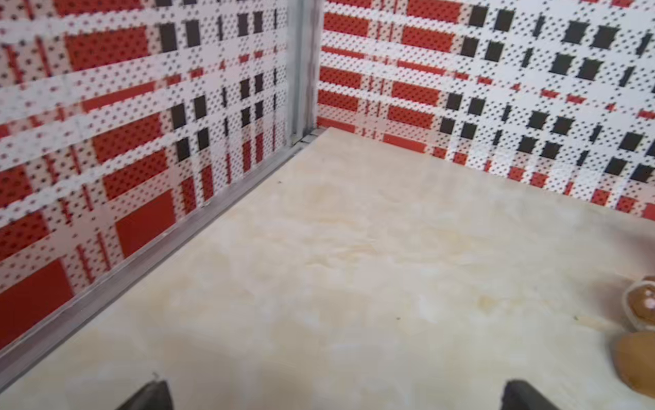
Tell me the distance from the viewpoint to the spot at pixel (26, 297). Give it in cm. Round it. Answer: 26 cm.
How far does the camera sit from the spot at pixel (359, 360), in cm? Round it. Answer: 23 cm.
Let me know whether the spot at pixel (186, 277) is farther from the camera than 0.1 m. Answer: Yes.
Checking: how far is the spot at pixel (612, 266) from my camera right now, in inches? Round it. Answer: 13 in.
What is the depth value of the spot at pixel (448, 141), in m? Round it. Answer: 0.52 m.
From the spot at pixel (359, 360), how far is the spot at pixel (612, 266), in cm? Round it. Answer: 28 cm.
